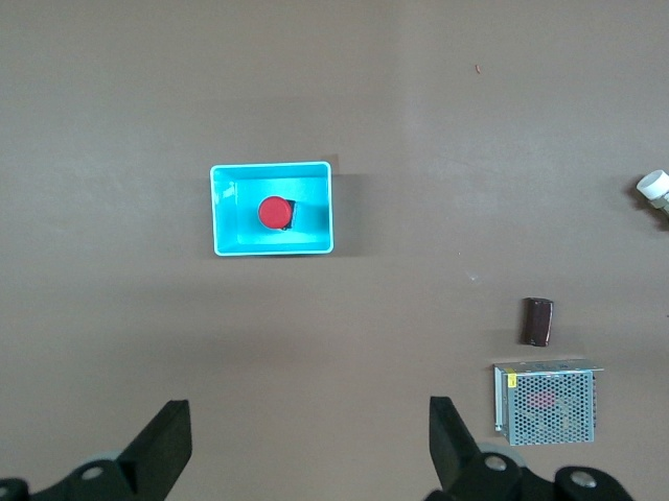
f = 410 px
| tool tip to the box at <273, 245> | 39.7 centimeters |
